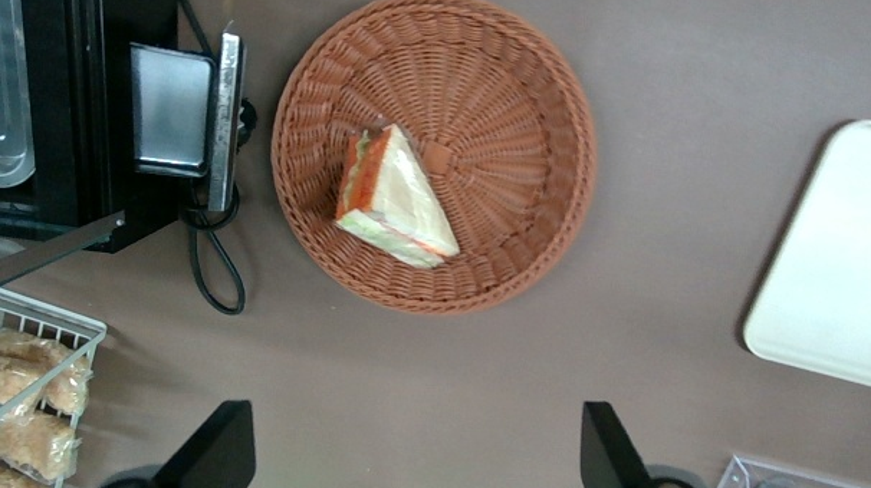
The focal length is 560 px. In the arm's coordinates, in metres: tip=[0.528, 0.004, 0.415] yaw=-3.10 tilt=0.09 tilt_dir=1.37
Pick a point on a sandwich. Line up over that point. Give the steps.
Sandwich: pixel (391, 197)
Going straight down, the gripper lands at: (457, 181)
Offset right in the image ≈ -0.052 m
Offset up in the image ≈ 0.001 m
Image right, in the arm's axes = (cos(yaw), sin(yaw)) = (cos(-3.10), sin(-3.10)) = (-0.999, -0.042)
Image up, in the arm's axes = (-sin(yaw), cos(yaw)) = (0.042, -0.999)
Move = offset right · image right + offset up · image up = -0.052 · (-0.999, -0.042) + 0.001 · (0.042, -0.999) = (0.052, 0.001) m
Goal = tip + move = (0.528, 0.004) + (0.052, 0.001) = (0.580, 0.005) m
Distance to move = √(0.052² + 0.001²) = 0.052 m
Lined up already (within 0.02 m)? 0.052 ≥ 0.02, so no
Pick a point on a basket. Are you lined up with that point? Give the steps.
Basket: pixel (502, 66)
Going straight down, the gripper lands at: (457, 181)
Offset right in the image ≈ 0.043 m
Offset up in the image ≈ 0.106 m
Image right, in the arm's axes = (cos(yaw), sin(yaw)) = (cos(-3.10), sin(-3.10)) = (-0.999, -0.042)
Image up, in the arm's axes = (-sin(yaw), cos(yaw)) = (0.042, -0.999)
Move = offset right · image right + offset up · image up = 0.043 · (-0.999, -0.042) + 0.106 · (0.042, -0.999) = (-0.039, -0.108) m
Goal = tip + move = (0.528, 0.004) + (-0.039, -0.108) = (0.489, -0.104) m
Distance to move = √((-0.039)² + (-0.108)²) = 0.115 m
Lined up (within 0.02 m)? 0.115 ≥ 0.02, so no
